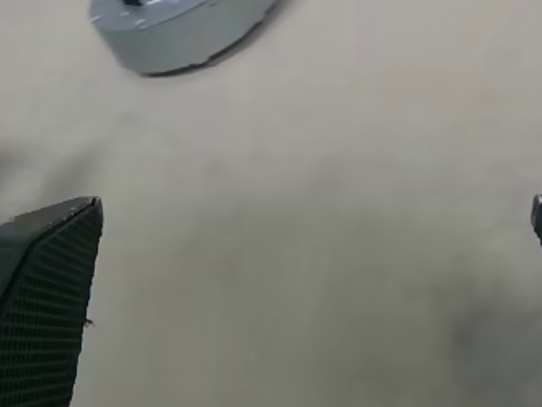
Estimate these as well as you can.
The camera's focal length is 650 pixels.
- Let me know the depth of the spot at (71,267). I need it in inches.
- 3.5 in
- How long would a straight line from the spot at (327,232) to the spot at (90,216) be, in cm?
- 10.7 cm
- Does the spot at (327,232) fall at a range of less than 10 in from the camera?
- yep
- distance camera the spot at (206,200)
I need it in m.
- 0.227 m
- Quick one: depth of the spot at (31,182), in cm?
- 28.2 cm
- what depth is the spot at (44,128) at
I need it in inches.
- 12.1 in
